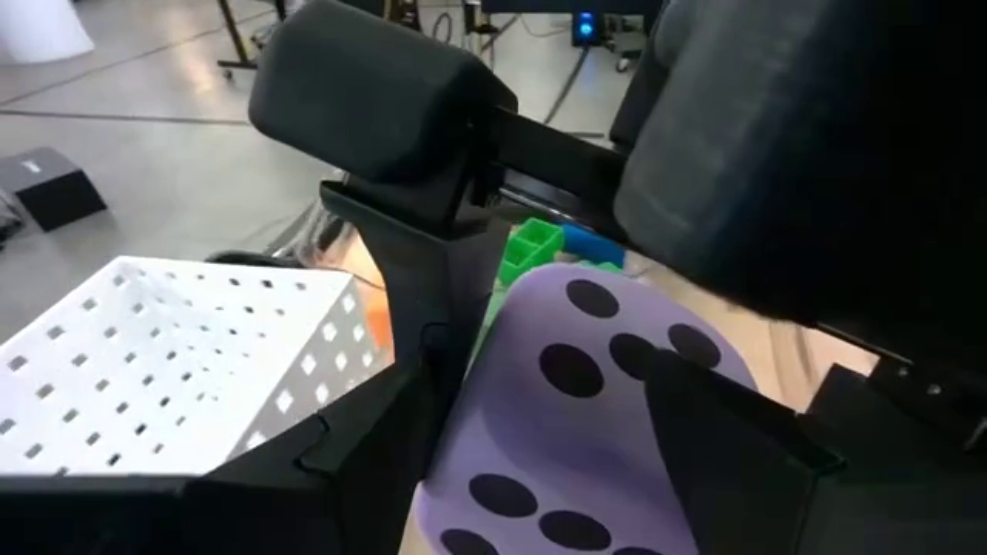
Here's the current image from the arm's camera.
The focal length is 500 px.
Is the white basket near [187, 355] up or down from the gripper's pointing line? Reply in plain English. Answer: To aim directly at the white basket near [187, 355], the end effector must shift, in its own frame, down.
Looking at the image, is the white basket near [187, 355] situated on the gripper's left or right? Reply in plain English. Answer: For alignment with the white basket near [187, 355], the direction of travel is left.
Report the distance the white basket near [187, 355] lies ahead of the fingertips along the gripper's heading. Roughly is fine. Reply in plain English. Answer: Only counting the approach direction, the white basket near [187, 355] is forward of the fingertip plane by 18 cm.
